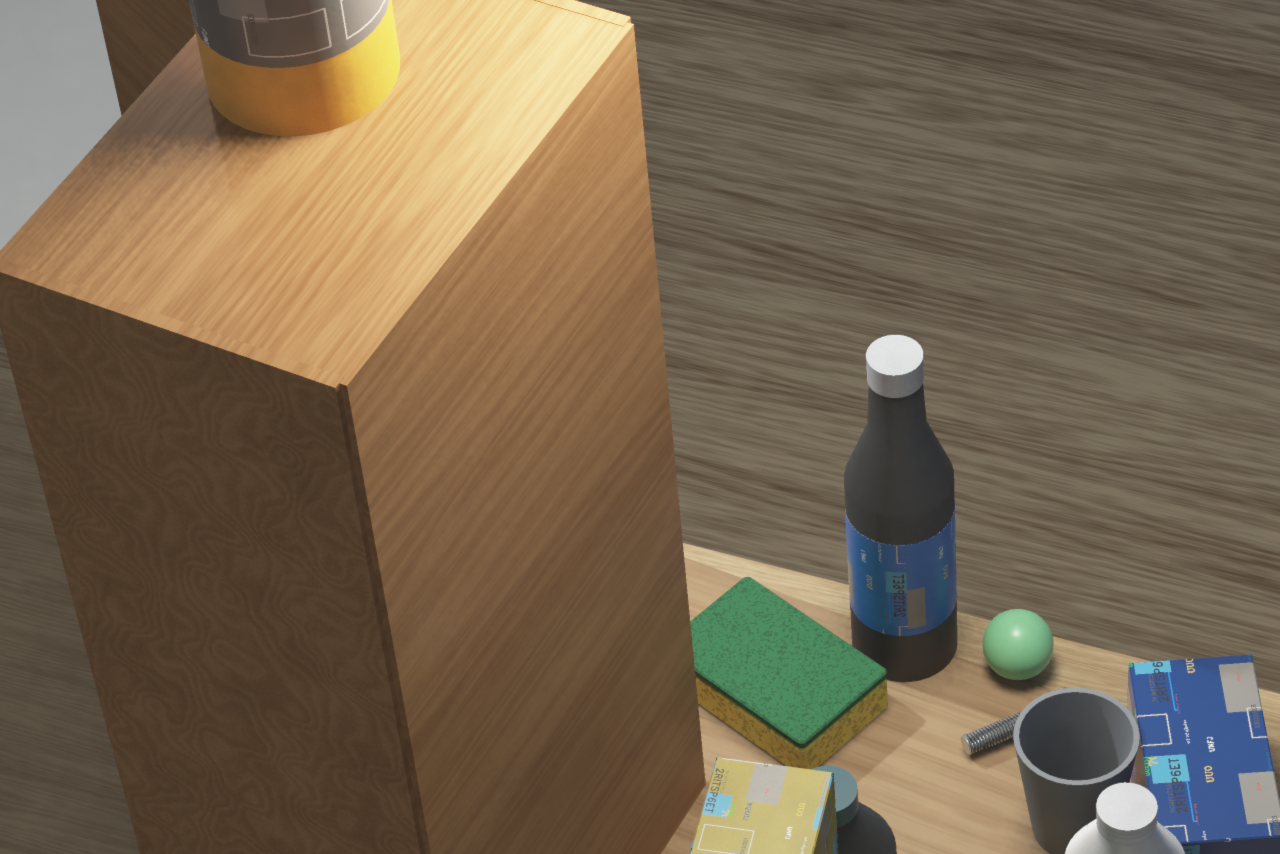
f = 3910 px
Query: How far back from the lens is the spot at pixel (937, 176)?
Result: 382 cm
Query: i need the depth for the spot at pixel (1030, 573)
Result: 345 cm
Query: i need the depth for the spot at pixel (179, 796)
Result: 192 cm
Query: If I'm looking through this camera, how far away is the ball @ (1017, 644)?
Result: 217 cm
